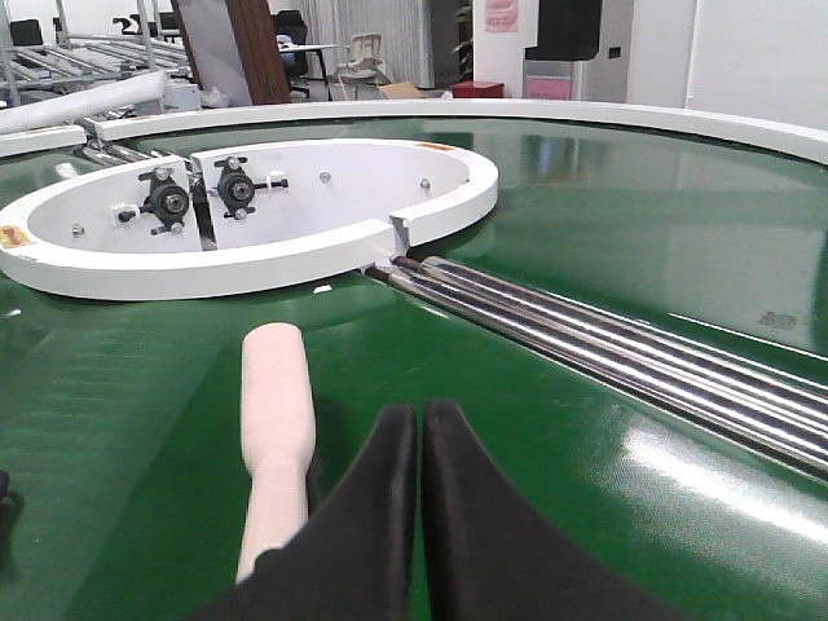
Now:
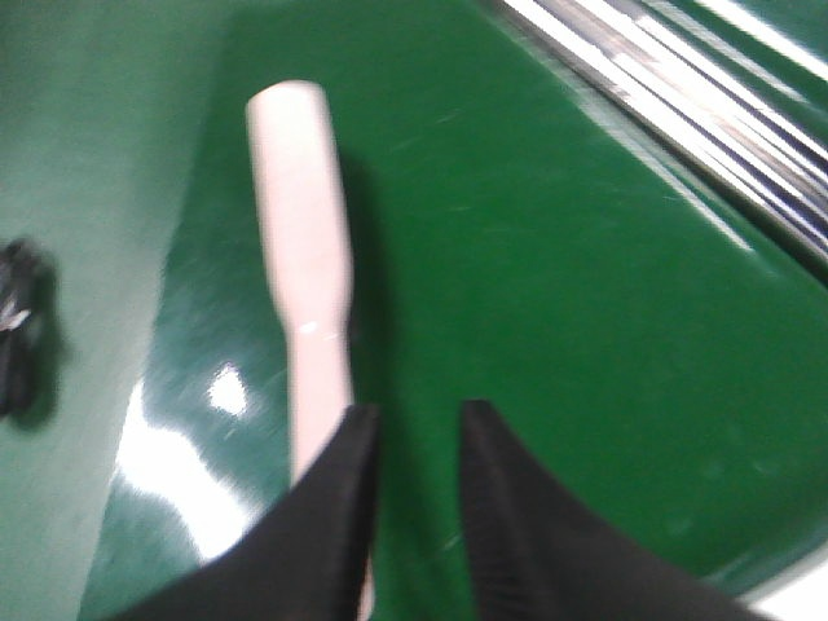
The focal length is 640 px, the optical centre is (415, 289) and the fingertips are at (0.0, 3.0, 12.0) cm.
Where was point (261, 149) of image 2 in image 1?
[243, 366]
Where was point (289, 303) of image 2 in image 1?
[254, 450]
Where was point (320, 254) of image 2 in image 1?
[287, 416]
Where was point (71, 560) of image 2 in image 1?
out of view
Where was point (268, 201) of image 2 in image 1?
[244, 393]
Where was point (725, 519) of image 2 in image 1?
out of view
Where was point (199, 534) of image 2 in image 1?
out of view
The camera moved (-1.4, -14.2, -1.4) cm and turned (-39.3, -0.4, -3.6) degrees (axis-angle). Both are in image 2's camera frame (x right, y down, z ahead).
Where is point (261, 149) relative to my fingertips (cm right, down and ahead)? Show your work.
Same point in image 1: (243, 366)
Lens distortion: small
Corrected for the turn = (243, 366) rotated by (39.3, 0.4, 3.6) degrees = (228, -132)
Disparity in y = -132 - 149 = -281 px
Pixels from centre = -132 - 289 = -421 px
Depth = (focal length * move down - pixels from centre * move ahead) / disparity = (640 * (-14.2) - (-421) * (-1.4)) / (-281) = (-9088 - 589.4) / (-281) = -9677.4 / (-281) = 34.4 cm
Right of the camera = (x - centre x) * depth / focal length = (261 - 415) * 34.4 / 640 = -8.3 cm
Down from the camera = (y - centre y) * depth / focal length = (149 - 289) * 34.4 / 640 = -7.5 cm
Offset = (right, down, depth) - fingertips = (-8.3, -7.5, 34.4) - (0.0, 3.0, 12.0) = (-8.3, -10.5, 22.4) cm
Between the fingers? no
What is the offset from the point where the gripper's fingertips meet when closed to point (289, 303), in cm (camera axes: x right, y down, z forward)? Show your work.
Same point in image 1: (254, 450)
Lens distortion: small
Corrected for the turn = (254, 450) rotated by (39.3, 0.4, 3.6) degrees = (251, -23)
Disparity in y = -23 - 303 = -326 px
Pixels from centre = -23 - 289 = -312 px
Depth = (focal length * move down - pixels from centre * move ahead) / disparity = (640 * (-14.2) - (-312) * (-1.4)) / (-326) = (-9088 - 436.8) / (-326) = -9524.8 / (-326) = 29.2 cm
Right of the camera = (x - centre x) * depth / focal length = (289 - 415) * 29.2 / 640 = -5.7 cm
Down from the camera = (y - centre y) * depth / focal length = (303 - 289) * 29.2 / 640 = 0.6 cm
Offset = (right, down, depth) - fingertips = (-5.7, 0.6, 29.2) - (0.0, 3.0, 12.0) = (-5.7, -2.4, 17.2) cm
Between the fingers? no
